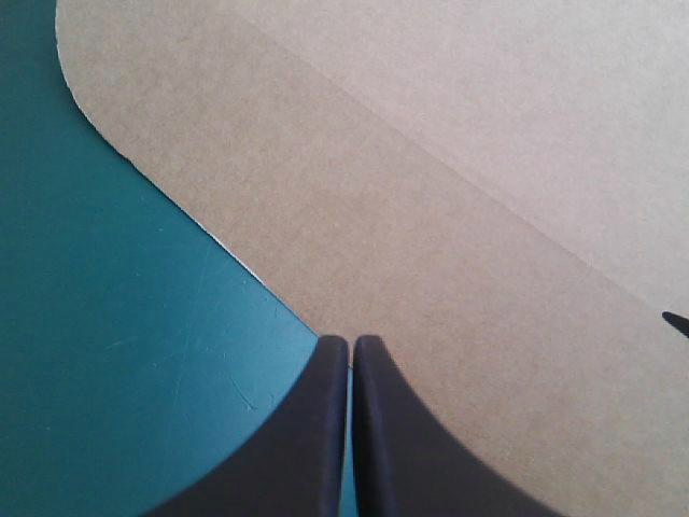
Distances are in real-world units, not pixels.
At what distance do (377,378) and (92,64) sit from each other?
0.965 feet

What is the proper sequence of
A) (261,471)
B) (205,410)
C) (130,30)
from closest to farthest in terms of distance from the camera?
(261,471)
(205,410)
(130,30)

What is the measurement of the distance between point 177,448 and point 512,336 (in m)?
0.154

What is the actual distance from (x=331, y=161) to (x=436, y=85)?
0.075 meters

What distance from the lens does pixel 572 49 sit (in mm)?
303

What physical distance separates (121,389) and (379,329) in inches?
4.66

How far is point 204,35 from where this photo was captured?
1.048 ft

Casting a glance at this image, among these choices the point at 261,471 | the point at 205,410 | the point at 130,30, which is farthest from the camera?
the point at 130,30

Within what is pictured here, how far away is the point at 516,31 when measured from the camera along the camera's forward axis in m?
0.311

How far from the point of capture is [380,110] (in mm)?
292

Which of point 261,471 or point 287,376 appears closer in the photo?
point 261,471

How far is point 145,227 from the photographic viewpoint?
27.0 cm

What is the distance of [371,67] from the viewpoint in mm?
305

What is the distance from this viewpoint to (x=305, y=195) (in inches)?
10.74

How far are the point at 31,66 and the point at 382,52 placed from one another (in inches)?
8.10

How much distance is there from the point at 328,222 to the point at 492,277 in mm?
83

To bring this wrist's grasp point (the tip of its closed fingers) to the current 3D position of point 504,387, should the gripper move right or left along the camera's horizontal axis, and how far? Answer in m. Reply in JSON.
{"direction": "right", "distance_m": 0.068}

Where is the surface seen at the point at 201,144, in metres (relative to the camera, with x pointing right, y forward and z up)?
(-0.076, 0.288, 0.048)

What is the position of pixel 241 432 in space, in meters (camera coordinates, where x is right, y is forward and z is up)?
(-0.043, 0.229, -0.085)

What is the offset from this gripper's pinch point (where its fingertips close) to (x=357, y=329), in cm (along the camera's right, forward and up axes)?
(0.5, 12.1, -1.2)

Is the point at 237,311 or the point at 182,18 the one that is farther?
the point at 182,18

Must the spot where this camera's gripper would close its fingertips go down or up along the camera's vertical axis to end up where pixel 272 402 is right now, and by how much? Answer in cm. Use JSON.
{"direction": "down", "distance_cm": 4.2}

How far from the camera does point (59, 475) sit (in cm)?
22.6

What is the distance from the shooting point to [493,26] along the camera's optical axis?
314mm

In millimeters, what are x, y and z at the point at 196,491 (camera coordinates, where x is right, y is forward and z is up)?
(-17, 63, -30)

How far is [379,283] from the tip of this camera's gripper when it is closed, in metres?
0.131
